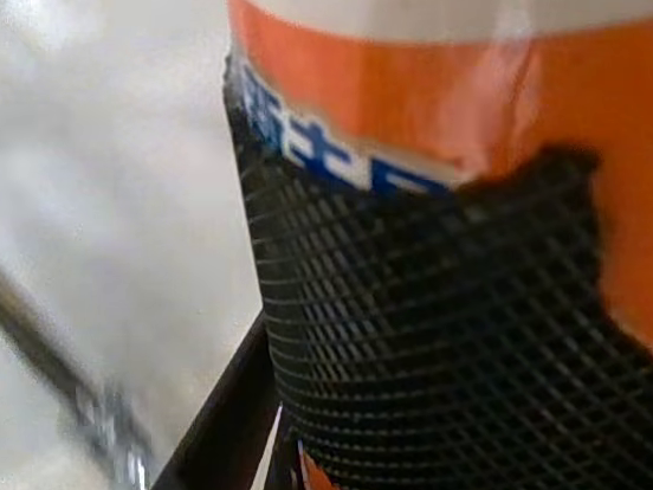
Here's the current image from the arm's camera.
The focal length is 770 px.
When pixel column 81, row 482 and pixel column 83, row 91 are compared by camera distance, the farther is pixel column 81, row 482.
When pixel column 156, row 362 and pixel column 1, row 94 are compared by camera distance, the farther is pixel column 156, row 362.
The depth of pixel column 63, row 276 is 44.8 centimetres.
